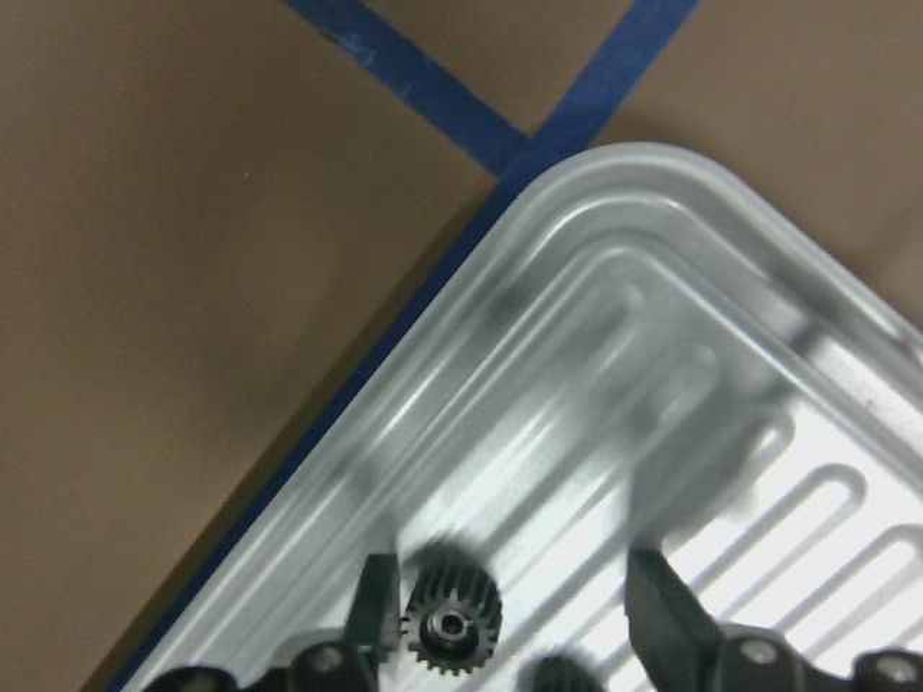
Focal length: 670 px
left or right of the gripper, the gear at x=453, y=619? -> left
